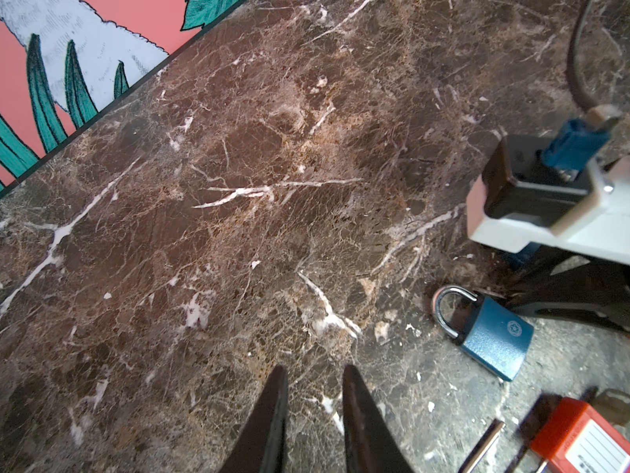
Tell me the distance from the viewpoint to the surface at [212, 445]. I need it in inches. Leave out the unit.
8.0
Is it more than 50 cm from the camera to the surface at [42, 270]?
No.
